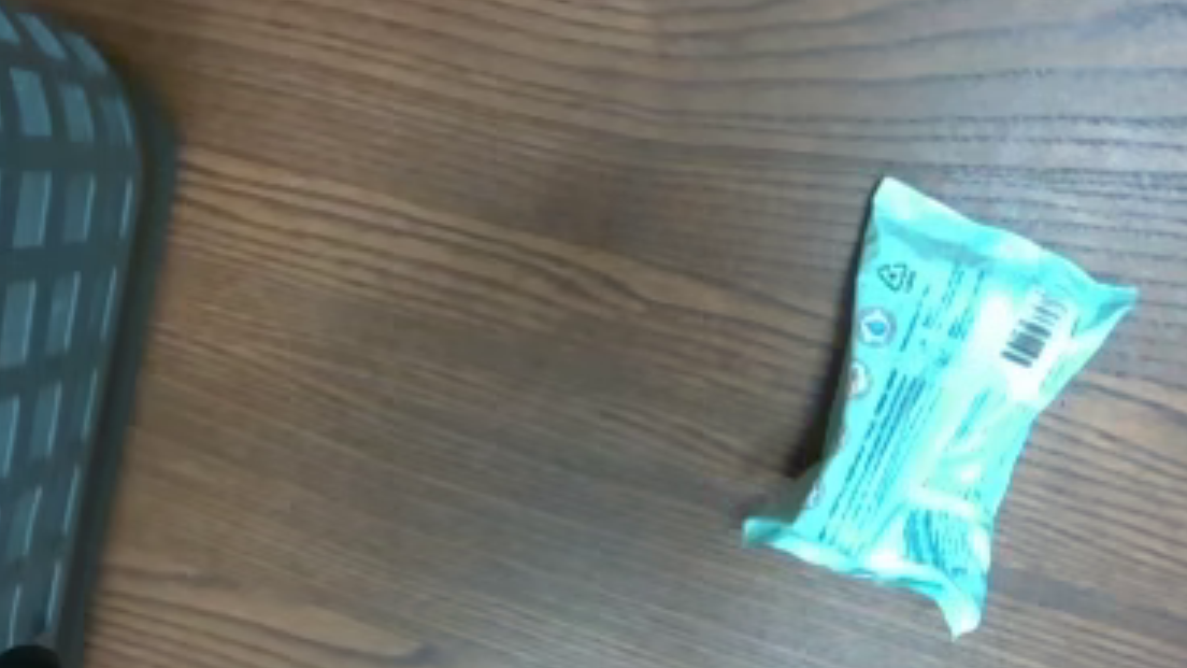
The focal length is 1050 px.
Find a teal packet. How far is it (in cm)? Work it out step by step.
Location: (982, 317)
Endpoints: (858, 574), (1011, 233)
Size in pixels = √((1011 − 858)² + (574 − 233)²) = 374 px
Real size ≈ 12.1 cm
Distance from the camera = focal length × real size / size in pixels = 1050 × 12.1 / 374 = 34.0 cm
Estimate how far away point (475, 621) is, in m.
0.397
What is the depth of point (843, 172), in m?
0.352
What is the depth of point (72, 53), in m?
0.331
